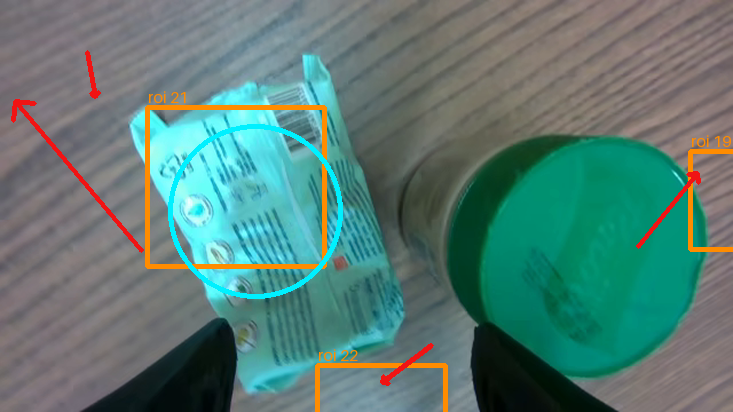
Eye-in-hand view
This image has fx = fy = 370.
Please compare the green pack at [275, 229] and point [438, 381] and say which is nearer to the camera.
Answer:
green pack at [275, 229]
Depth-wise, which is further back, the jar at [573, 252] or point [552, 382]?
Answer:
jar at [573, 252]
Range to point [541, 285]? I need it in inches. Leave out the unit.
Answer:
3.7
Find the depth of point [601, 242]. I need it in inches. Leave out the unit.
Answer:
3.8
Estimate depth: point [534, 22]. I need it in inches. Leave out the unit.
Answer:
6.6
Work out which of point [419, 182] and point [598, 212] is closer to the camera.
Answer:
point [598, 212]
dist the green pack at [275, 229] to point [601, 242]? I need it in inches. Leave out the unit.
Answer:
4.1
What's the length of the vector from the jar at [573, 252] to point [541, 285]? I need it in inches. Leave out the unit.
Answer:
0.5
